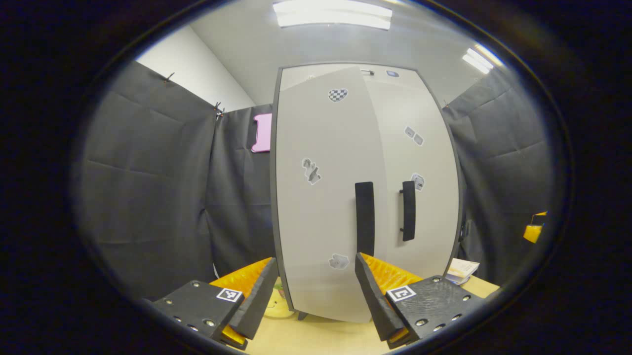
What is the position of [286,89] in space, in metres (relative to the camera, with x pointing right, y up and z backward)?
(-0.100, 0.348, -0.446)

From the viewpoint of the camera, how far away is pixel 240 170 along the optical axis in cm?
102.0

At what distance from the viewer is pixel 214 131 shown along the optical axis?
1081 millimetres

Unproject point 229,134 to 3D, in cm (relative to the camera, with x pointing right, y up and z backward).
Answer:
(-69.1, 41.7, -108.2)

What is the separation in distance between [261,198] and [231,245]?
1.474ft

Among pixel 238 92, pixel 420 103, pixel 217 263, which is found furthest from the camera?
pixel 238 92

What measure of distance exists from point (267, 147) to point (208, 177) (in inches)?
20.27

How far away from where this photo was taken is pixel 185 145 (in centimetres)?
78.5

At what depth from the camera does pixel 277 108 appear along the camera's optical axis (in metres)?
0.440

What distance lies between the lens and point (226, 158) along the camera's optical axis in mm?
1029

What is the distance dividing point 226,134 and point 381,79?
1157mm

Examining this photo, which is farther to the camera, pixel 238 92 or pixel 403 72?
pixel 238 92

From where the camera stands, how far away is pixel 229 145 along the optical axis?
1.057 m

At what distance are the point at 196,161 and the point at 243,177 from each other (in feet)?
1.290

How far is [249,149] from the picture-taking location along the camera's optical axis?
3.492ft

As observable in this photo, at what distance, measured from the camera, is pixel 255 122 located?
1.119 metres

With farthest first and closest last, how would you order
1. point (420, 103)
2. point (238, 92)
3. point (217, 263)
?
point (238, 92) > point (217, 263) > point (420, 103)

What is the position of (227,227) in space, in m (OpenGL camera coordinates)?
(-0.602, -0.367, -0.912)

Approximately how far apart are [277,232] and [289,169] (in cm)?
19.0

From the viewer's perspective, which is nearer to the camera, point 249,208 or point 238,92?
point 249,208

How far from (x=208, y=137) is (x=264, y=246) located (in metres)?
1.041

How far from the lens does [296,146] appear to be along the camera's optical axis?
39.7 centimetres

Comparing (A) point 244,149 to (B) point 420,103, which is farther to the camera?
(A) point 244,149
